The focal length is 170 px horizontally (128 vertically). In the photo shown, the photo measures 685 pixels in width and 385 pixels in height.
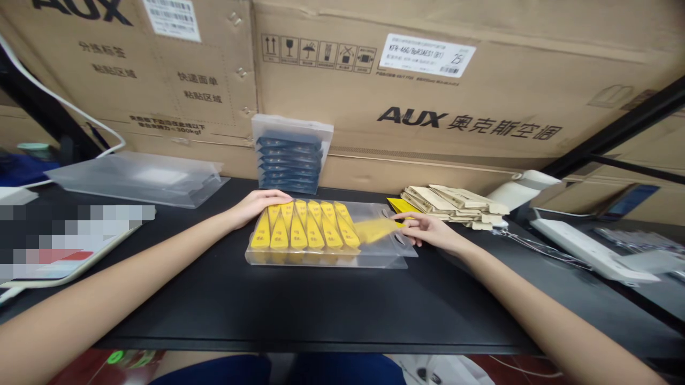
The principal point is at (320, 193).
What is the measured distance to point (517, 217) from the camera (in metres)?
0.49

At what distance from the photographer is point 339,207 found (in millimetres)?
325

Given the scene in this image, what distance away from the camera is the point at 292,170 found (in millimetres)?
382

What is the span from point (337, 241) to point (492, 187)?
54.0 centimetres

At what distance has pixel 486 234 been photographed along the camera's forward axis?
1.349 ft

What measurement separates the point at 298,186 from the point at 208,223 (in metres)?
0.22

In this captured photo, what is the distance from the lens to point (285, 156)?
0.35m

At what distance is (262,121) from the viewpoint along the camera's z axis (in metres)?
0.30

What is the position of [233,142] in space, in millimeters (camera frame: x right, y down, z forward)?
(-199, -155, 385)

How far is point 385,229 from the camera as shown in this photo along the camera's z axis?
1.013ft

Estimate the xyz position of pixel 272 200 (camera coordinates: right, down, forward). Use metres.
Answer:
(-0.084, 0.017, 0.298)

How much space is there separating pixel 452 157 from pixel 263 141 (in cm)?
43.3

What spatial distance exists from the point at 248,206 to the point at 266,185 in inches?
6.17

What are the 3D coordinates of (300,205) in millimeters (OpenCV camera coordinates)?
(-38, 29, 319)

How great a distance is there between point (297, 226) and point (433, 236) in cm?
24.1

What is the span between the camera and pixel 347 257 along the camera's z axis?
0.26 meters

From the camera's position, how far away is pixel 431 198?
425mm
